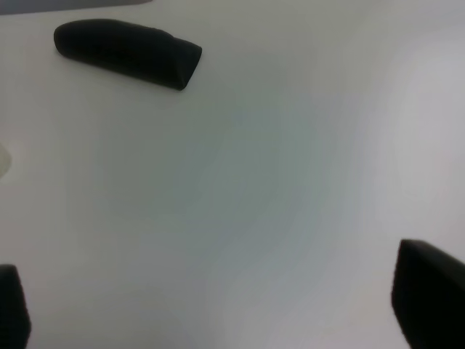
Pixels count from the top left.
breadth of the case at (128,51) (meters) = 0.059
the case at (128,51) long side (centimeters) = 18.4
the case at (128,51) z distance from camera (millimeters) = 522
